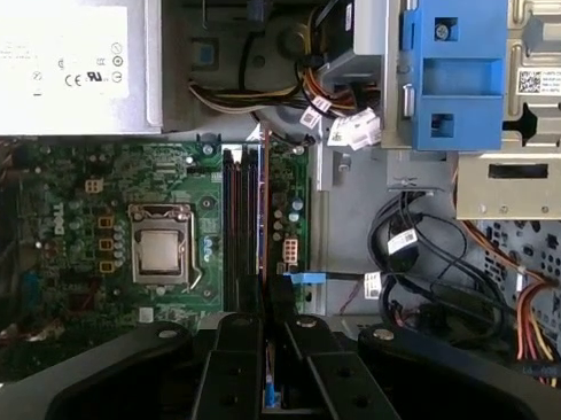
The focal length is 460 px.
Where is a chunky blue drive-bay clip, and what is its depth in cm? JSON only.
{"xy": [453, 56], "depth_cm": 20.3}
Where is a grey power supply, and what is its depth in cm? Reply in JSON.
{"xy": [21, 49], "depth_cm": 21.7}
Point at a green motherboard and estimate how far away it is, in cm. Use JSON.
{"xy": [114, 187], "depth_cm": 36.7}
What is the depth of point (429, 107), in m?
0.206
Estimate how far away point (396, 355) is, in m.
0.102
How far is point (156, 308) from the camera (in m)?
0.377
